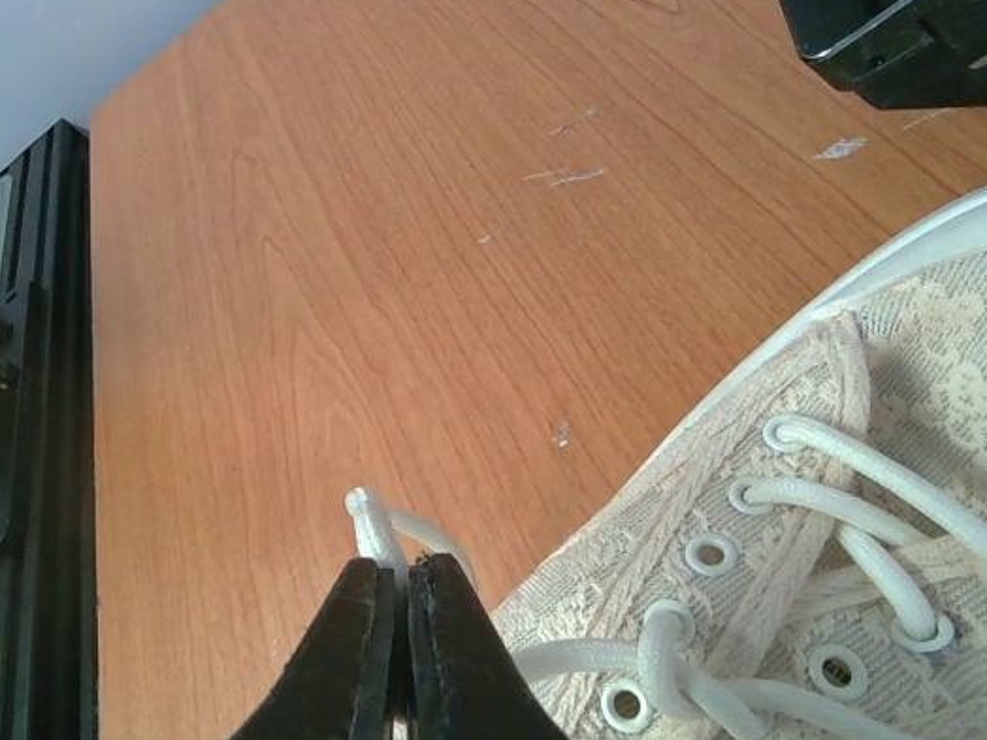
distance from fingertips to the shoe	7.2cm
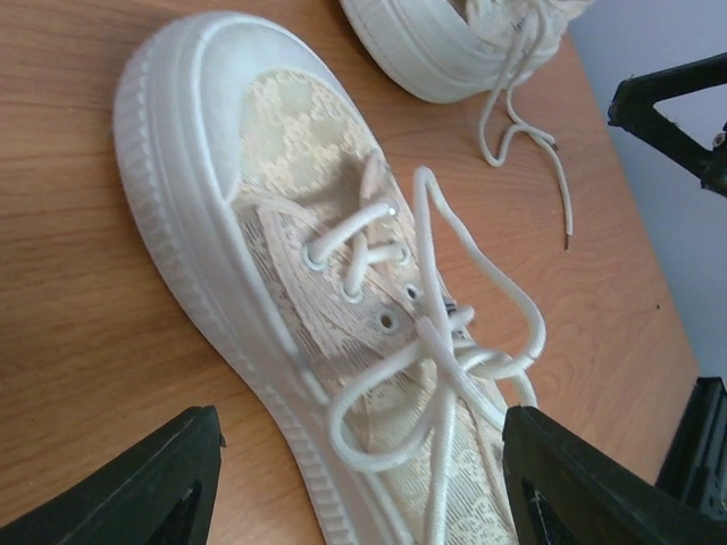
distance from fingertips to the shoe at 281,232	6.4cm
